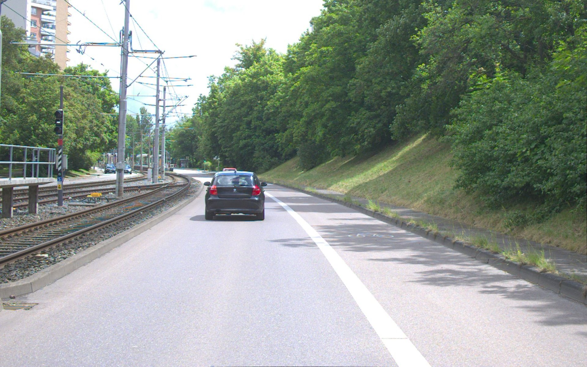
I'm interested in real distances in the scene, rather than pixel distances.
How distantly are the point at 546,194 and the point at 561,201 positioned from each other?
99 cm

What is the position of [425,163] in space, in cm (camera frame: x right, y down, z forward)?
(652, -79, 5119)

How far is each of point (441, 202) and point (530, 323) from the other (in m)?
22.2

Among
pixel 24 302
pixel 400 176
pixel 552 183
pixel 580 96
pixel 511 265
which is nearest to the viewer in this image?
pixel 24 302

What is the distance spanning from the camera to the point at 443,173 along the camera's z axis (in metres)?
40.2

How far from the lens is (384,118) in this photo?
72140mm

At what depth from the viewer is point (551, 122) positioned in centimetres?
2075

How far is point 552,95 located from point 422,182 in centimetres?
1836

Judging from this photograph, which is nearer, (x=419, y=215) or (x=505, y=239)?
(x=505, y=239)

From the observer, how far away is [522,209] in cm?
2346

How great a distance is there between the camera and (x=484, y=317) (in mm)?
10867

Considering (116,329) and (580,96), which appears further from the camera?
(580,96)

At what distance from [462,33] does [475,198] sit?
458cm

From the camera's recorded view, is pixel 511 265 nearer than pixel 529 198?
Yes

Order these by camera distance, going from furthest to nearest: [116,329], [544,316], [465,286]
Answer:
[465,286] → [544,316] → [116,329]

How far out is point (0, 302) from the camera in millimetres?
10755

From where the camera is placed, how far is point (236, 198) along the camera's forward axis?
28969mm

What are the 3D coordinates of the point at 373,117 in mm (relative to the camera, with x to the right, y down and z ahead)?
(5709, -4307, 73290)

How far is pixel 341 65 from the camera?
7977 centimetres

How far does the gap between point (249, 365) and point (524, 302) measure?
194 inches

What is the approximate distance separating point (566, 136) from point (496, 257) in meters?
4.08

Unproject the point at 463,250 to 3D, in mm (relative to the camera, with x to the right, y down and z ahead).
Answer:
(3224, 1307, 19574)

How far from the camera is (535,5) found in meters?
25.3
